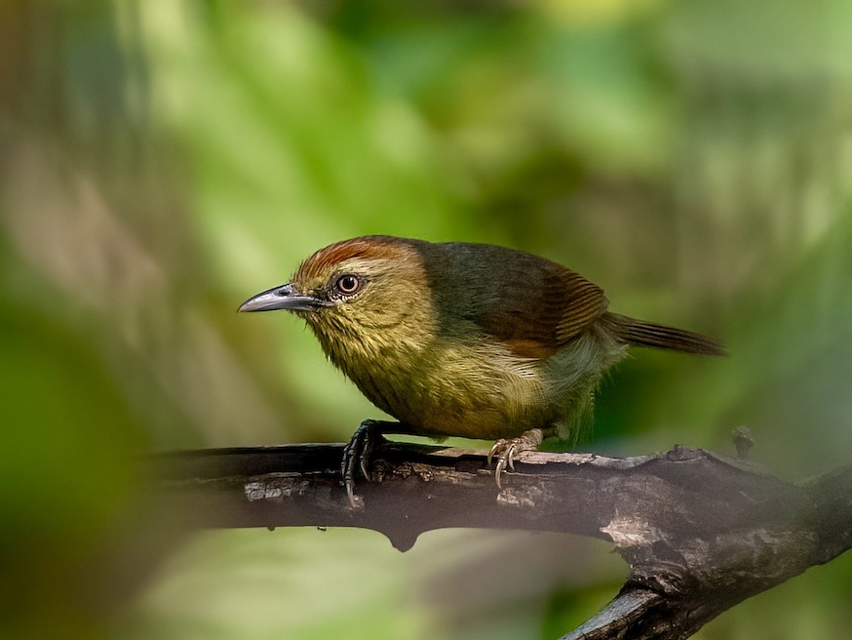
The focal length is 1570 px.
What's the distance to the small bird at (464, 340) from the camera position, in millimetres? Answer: 354 millimetres.
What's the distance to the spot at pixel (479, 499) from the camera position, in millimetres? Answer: 311 millimetres.
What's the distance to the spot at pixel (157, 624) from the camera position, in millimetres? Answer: 340 millimetres.
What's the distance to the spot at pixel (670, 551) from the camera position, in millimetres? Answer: 289 millimetres.
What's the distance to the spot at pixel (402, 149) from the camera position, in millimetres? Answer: 346 millimetres.
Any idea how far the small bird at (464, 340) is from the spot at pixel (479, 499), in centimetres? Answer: 5 centimetres.
